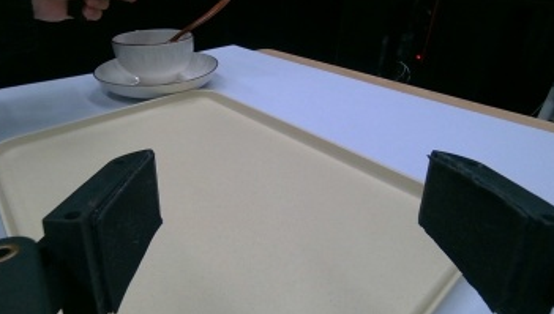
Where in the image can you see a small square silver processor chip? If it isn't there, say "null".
null
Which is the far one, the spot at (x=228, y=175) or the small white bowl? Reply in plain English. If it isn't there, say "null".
The small white bowl is farther.
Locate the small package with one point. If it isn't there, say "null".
null
